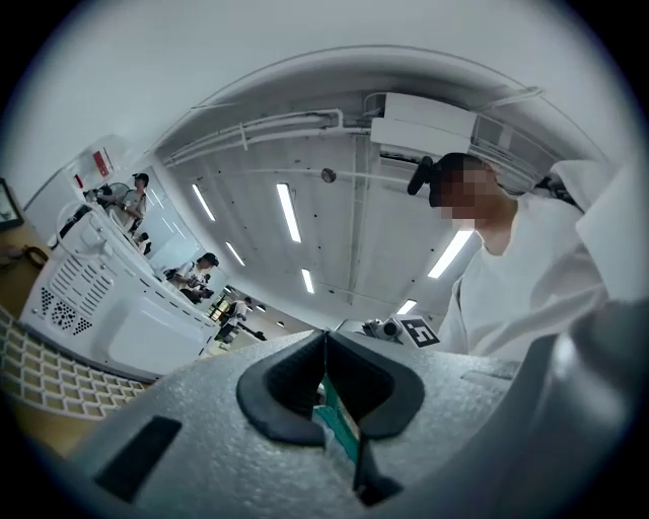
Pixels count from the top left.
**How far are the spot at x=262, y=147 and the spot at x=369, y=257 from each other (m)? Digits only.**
3.40

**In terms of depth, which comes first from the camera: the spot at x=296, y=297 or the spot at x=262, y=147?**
spot at x=262, y=147

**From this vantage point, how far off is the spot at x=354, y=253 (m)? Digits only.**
3.61

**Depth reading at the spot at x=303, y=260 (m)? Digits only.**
4.98

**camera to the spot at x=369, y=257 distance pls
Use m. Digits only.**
3.51

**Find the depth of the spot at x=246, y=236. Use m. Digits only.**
5.44

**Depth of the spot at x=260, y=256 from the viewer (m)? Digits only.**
6.10

